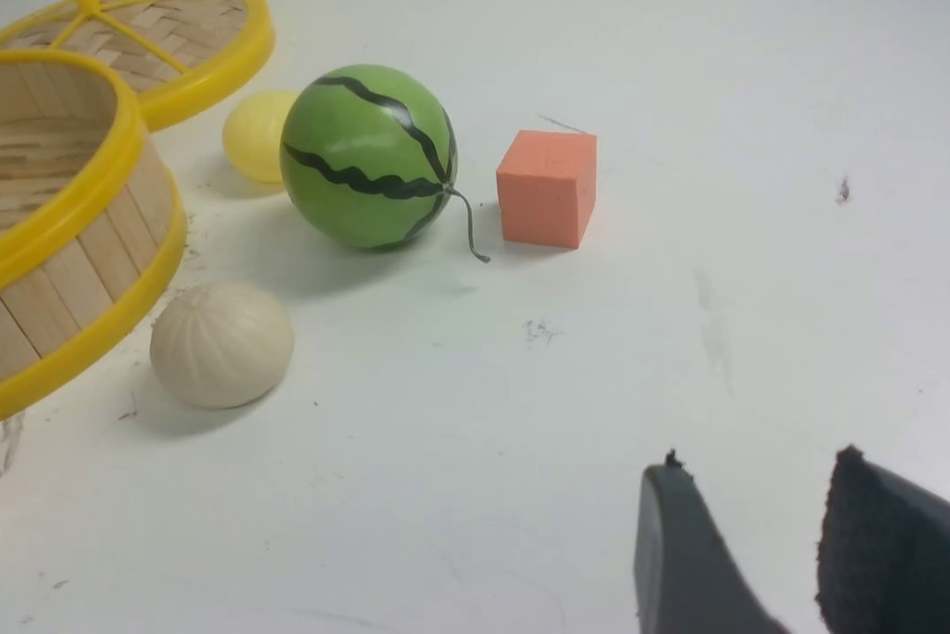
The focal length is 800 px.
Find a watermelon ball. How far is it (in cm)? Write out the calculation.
Position in the image: (368, 140)
Edge pixels: (344, 67), (392, 245)
Size in the image = √((392 − 344)² + (245 − 67)²) = 184 px
Physical size ≈ 7.6 cm
Depth = focal length × physical size / size in the image = 800 × 7.6 / 184 = 33.0 cm
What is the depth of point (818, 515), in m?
0.247
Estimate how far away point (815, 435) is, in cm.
26.7
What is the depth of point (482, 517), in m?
0.264
